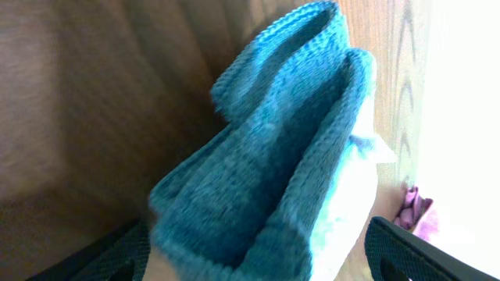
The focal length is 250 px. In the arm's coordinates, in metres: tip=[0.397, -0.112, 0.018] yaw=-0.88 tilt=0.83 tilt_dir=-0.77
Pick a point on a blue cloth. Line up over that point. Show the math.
Blue cloth: pixel (237, 201)
Where the gripper would land: (249, 230)
Error right in the image ≈ -0.007 m
Error up in the image ≈ 0.016 m
Image right, in the arm's axes = (cos(yaw), sin(yaw)) = (cos(-0.88), sin(-0.88)) = (0.637, -0.771)
Image up, in the arm's axes = (-sin(yaw), cos(yaw)) = (0.771, 0.637)
Move = error right × image right + error up × image up = -0.007 × (0.637, -0.771) + 0.016 × (0.771, 0.637) = (0.008, 0.016) m
Goal = tip + move = (0.397, -0.112) + (0.008, 0.016) = (0.405, -0.096) m
Distance to move = √(0.008² + 0.016²) = 0.018 m
Lined up before the move (within 0.02 m)? 0.018 < 0.02, so yes
